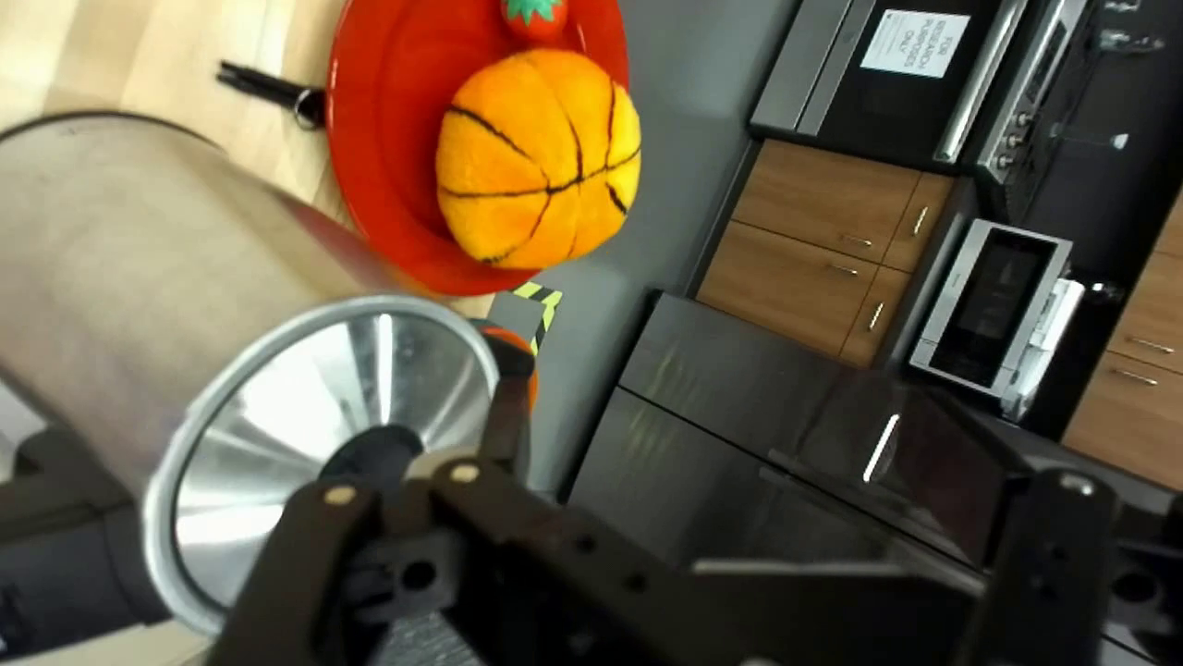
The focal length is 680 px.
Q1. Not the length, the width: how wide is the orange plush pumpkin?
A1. about 13 centimeters

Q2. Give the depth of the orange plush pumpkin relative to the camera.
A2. about 40 centimeters

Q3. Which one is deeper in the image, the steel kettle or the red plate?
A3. the red plate

